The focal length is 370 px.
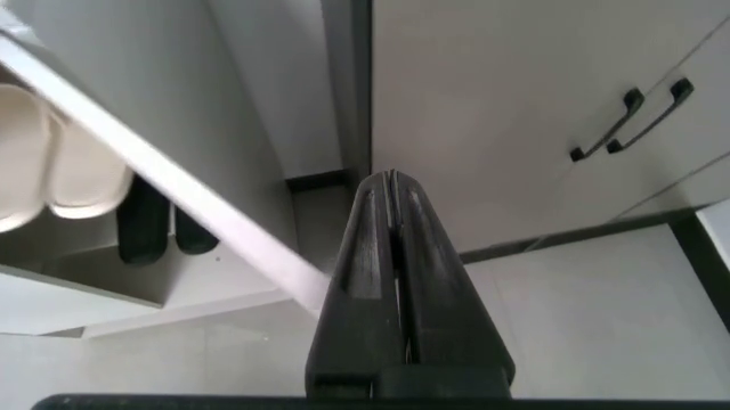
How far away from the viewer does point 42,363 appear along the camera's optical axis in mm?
905

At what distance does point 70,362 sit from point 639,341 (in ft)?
4.53

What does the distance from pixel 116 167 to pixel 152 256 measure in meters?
0.25

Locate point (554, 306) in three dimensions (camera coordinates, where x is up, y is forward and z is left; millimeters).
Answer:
(-255, 923, -482)

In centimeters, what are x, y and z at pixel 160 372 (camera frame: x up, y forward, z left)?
(-40.2, 88.5, 48.0)

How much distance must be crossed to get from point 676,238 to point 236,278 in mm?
1139

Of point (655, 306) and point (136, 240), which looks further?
point (655, 306)

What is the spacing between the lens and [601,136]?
0.40 m

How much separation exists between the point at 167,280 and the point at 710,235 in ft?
4.33

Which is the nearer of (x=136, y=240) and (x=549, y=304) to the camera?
(x=136, y=240)

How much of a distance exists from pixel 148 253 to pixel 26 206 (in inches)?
9.04

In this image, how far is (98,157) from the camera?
408 mm

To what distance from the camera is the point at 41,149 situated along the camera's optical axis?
0.40 m

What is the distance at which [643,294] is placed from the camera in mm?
927

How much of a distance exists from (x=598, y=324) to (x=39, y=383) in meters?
1.36

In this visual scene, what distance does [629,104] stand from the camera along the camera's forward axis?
34.0 cm

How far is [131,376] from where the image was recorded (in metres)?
0.88

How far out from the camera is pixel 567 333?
90.1cm

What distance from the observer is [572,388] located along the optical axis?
2.803 ft

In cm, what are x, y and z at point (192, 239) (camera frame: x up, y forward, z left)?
(-5.6, 59.8, 27.1)
